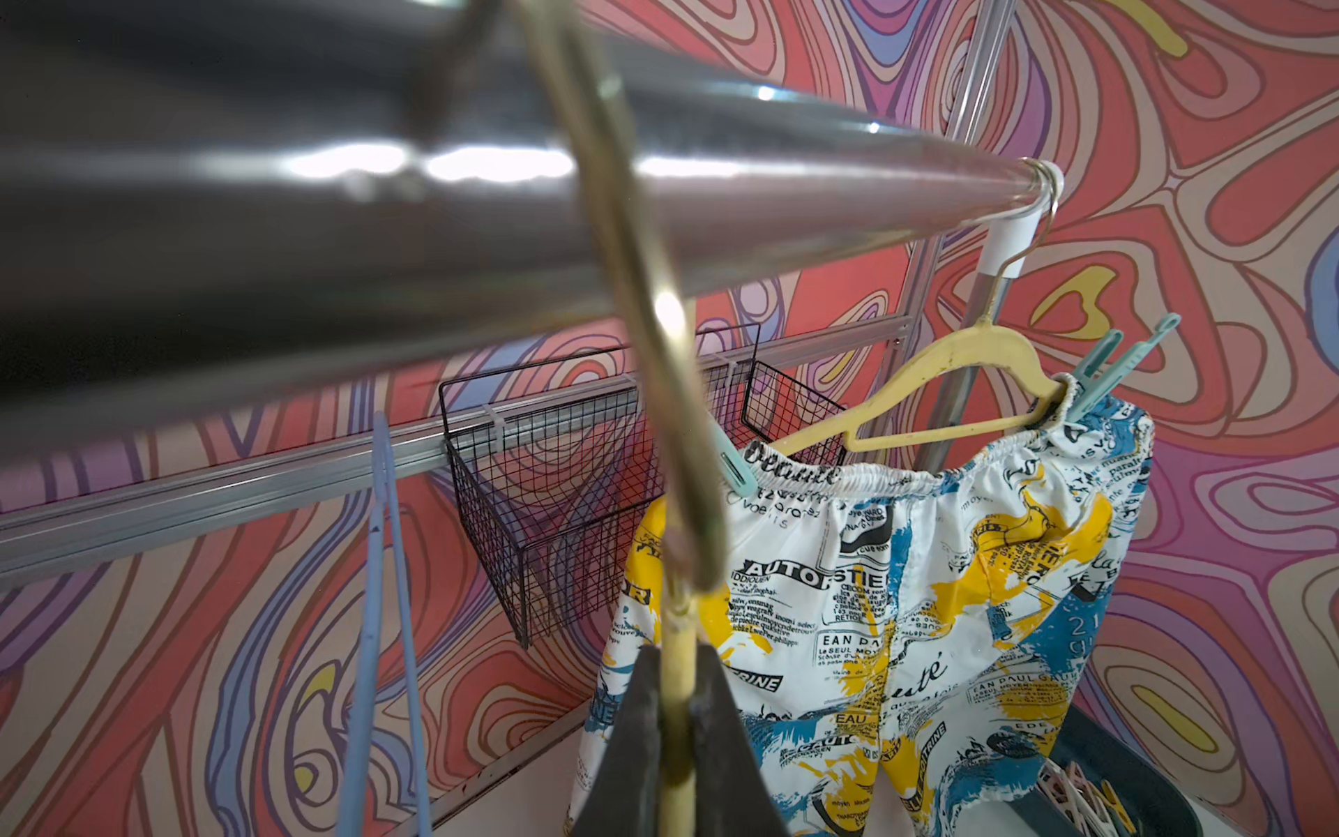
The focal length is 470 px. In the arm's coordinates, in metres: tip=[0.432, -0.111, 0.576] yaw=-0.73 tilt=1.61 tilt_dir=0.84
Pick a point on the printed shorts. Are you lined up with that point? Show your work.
Printed shorts: at (904, 580)
Going straight down, the gripper lands at: (673, 676)
Gap right in the image ≈ 0.172 m
Gap up in the image ≈ 0.183 m
Image right, in the arm's axes = (cos(yaw), sin(yaw)) = (cos(-0.73), sin(-0.73)) = (0.745, -0.667)
Image up, in the arm's axes = (-sin(yaw), cos(yaw)) = (0.667, 0.745)
Move = gap right × image right + gap up × image up = 0.172 × (0.745, -0.667) + 0.183 × (0.667, 0.745) = (0.250, 0.022) m
New position = tip + move = (0.432, -0.111) + (0.250, 0.022) = (0.682, -0.089) m
Distance to move = √(0.250² + 0.022²) = 0.251 m
Lined up (within 0.02 m)? 0.251 ≥ 0.02, so no
